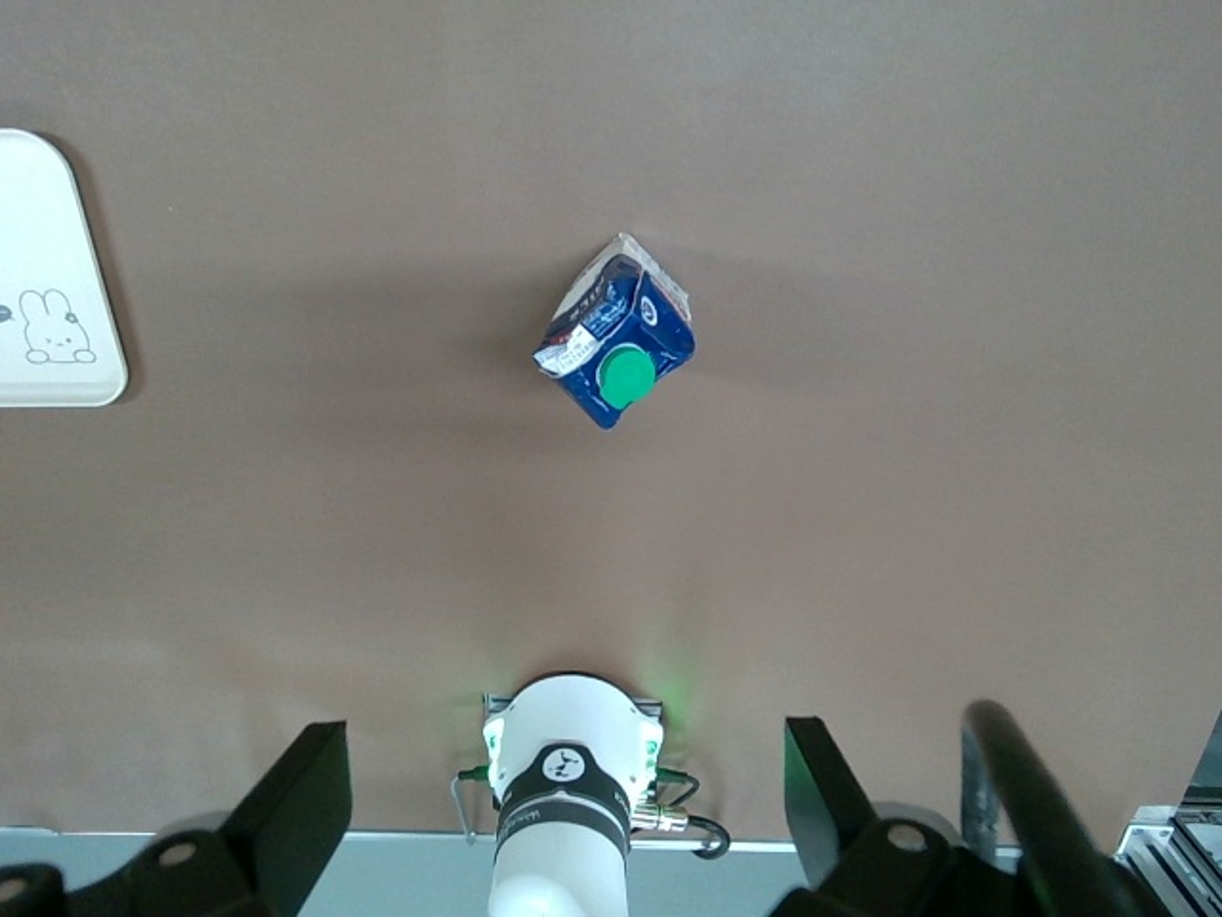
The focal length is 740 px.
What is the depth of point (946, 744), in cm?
78.9
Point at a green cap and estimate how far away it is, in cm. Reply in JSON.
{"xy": [625, 373], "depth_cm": 42.2}
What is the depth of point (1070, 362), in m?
0.619
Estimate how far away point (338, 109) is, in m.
0.554
